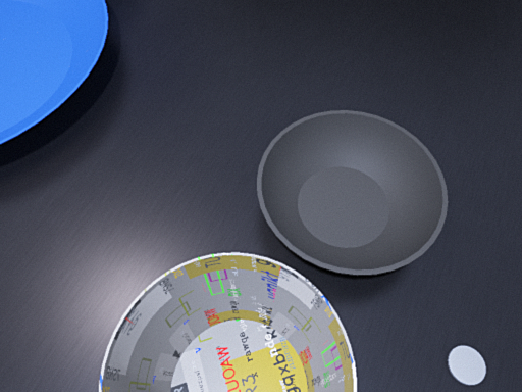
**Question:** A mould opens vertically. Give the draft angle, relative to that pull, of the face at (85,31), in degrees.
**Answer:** 56 degrees

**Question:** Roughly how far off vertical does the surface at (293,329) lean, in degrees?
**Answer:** 9 degrees

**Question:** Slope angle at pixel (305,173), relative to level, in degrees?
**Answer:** 32 degrees

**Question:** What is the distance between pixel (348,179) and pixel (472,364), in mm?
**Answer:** 144 millimetres

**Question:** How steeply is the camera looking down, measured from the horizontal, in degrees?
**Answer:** 61 degrees

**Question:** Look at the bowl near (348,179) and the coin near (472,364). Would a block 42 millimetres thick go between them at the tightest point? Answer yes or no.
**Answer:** Yes

